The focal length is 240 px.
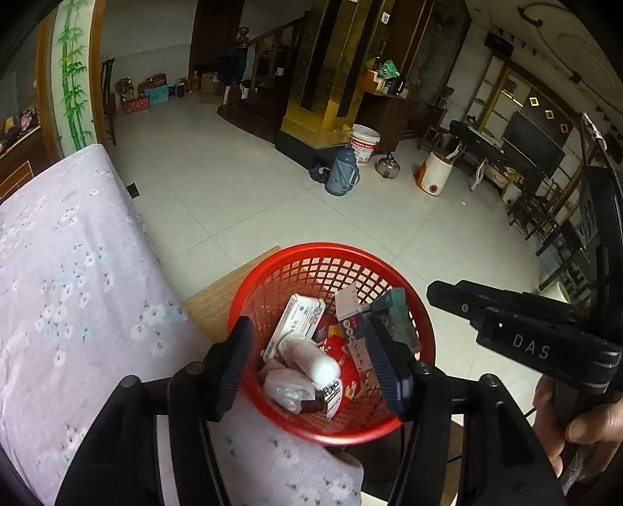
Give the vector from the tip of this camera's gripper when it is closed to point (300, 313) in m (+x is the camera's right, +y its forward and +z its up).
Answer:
(-0.013, 0.176, -0.035)

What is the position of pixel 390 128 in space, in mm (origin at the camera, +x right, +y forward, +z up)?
(855, 2185, 1399)

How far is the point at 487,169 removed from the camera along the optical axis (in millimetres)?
3218

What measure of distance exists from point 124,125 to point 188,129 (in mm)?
1186

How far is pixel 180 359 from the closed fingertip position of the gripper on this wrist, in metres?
0.138

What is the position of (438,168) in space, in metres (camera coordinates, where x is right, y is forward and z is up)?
(1.266, 2.000, 0.892)

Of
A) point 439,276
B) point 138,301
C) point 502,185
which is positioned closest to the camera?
point 138,301

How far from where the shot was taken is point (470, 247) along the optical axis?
1808mm

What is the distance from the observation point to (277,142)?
1.992 metres

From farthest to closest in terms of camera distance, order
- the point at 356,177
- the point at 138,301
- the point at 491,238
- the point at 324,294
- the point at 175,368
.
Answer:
the point at 491,238 > the point at 356,177 > the point at 324,294 > the point at 138,301 > the point at 175,368

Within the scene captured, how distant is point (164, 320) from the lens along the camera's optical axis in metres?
0.197

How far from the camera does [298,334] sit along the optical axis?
0.986 ft

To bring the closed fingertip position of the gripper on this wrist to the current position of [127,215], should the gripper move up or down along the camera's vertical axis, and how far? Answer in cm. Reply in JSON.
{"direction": "up", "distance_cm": 10.1}

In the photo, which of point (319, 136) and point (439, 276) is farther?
point (319, 136)

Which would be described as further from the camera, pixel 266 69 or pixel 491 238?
pixel 266 69

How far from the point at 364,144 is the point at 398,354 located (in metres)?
2.244

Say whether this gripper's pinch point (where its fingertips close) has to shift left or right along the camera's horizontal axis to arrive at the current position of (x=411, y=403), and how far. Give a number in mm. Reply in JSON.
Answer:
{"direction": "right", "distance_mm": 35}

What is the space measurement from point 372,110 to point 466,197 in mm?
1625

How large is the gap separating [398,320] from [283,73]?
3.315 meters

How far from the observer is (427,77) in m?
2.829

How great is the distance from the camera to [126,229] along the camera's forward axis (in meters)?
0.258

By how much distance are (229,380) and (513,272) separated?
2719 mm

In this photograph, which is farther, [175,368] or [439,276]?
[439,276]

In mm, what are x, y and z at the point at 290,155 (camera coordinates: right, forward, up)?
(-177, 1978, 921)

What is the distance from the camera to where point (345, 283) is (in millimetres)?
306

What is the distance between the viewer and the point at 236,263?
119.2 cm

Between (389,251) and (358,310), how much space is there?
133.2 centimetres
